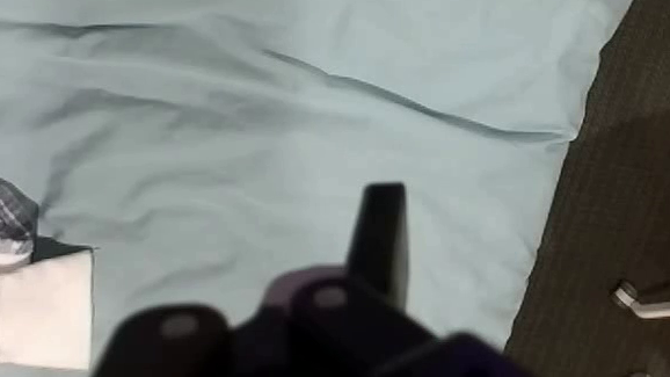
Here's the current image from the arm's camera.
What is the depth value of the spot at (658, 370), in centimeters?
~188.9 cm
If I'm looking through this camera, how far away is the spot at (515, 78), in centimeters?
~66.3 cm
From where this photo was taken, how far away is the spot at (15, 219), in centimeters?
~66.4 cm
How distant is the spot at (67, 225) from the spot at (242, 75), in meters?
~0.172 m
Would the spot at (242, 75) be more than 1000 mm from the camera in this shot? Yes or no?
No
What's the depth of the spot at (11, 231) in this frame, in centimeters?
~66.4 cm
